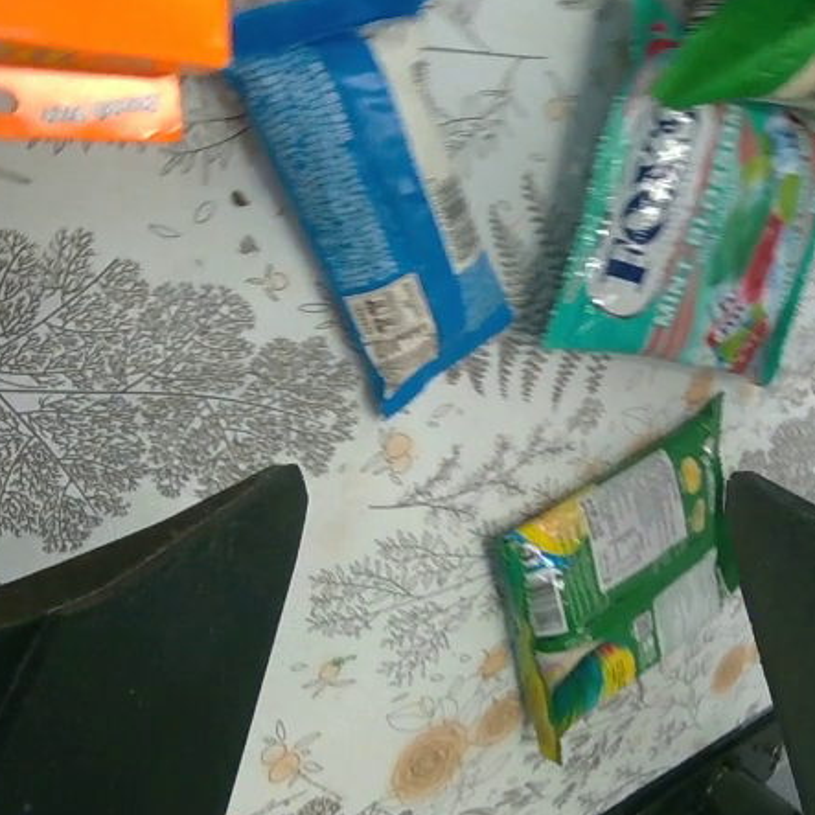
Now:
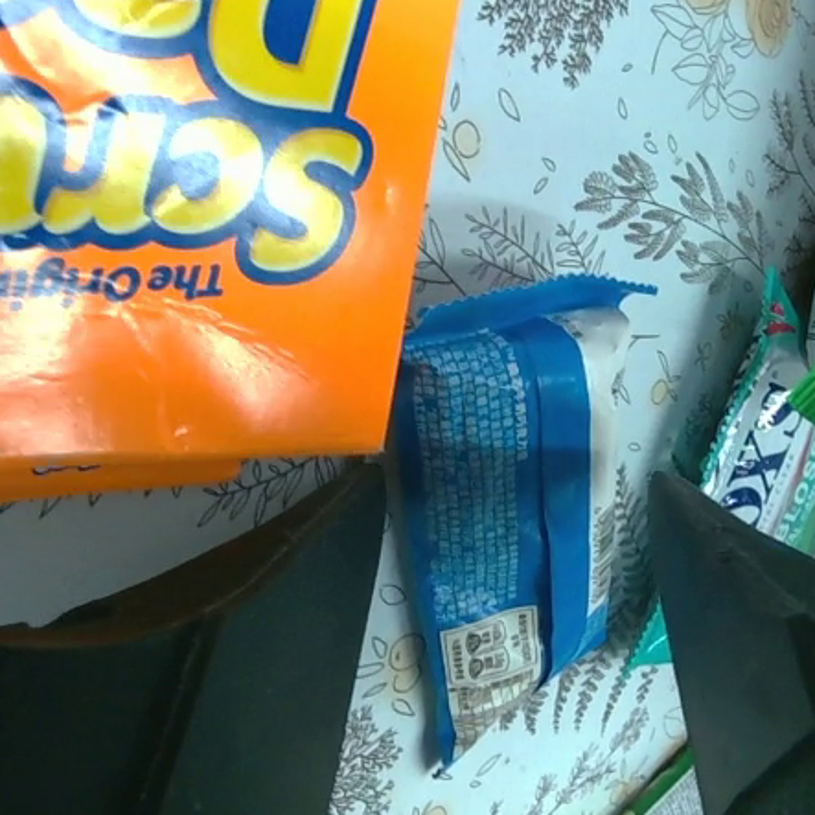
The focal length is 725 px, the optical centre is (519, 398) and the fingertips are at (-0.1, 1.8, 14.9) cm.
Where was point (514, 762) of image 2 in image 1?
[467, 415]
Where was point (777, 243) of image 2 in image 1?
out of view
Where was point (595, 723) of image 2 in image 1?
[545, 401]
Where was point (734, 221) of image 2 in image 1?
out of view
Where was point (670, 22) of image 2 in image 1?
out of view
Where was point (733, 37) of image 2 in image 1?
out of view
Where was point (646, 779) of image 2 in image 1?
[612, 466]
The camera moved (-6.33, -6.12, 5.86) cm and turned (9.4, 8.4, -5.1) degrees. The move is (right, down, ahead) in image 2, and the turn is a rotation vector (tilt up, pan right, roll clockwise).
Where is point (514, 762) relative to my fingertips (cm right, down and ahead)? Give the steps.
Match in image 1: (467, 415)
Lens distortion: small
With the camera's turn undone = (467, 415) rotated by (-9.4, -8.4, 5.1) degrees = (349, 528)
Shift in y = 528 - 762 = -234 px
Pixels from centre = 528 - 398 = 130 px
Depth = (focal length * move down - pixels from centre * move ahead) / shift = (725 * (-6.12) - 130 * 5.86) / (-234) = (-4437 - 761.8) / (-234) = -5198.8 / (-234) = 22.2 cm
Right of the camera ≈ -0.2 cm
Down from the camera ≈ 11.3 cm
From the fingertips = (right, down, depth) - fingertips = (-0.2, 11.3, 22.2) - (-0.1, 1.8, 14.9) = (-0.1, 9.5, 7.3) cm
Would closing now pinch that exact spot? no
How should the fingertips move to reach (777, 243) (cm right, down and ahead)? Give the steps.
Match in image 1: out of view, so can't triangulate
Depth ≈ 25.8 cm
Right of the camera = (x - centre x) * depth / focal length = (777 - 519) * 25.8 / 725 = 9.2 cm
Down from the camera = (y - centre y) * depth / focal length = (243 - 398) * 25.8 / 725 = -5.5 cm
From the fingertips = (right, down, depth) - fingertips = (9.2, -5.5, 25.8) - (-0.1, 1.8, 14.9) = (9.3, -7.3, 10.9) cm
Would closing now pinch that exact spot? no
